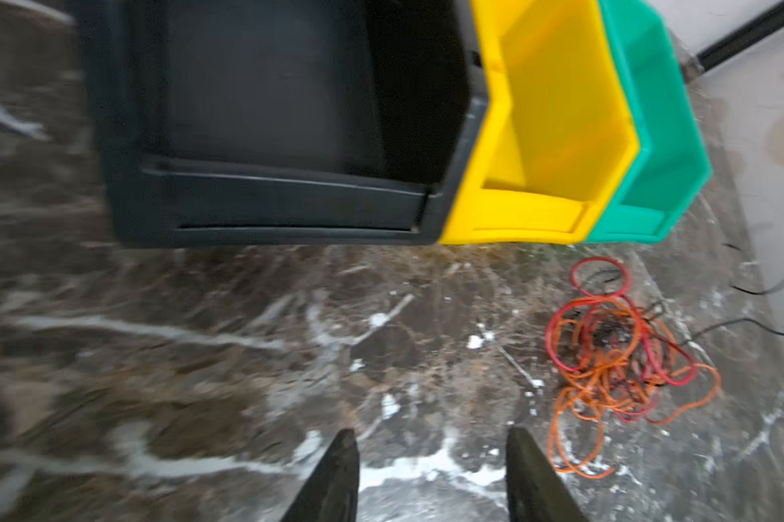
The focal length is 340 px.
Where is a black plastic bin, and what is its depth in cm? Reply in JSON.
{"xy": [285, 79], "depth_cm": 17.1}
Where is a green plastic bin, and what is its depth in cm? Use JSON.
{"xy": [668, 174], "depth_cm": 28.9}
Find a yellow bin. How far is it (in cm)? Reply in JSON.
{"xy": [557, 147], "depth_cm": 23.9}
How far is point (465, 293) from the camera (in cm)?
20.7
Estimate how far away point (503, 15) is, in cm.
25.8
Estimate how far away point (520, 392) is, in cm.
21.3
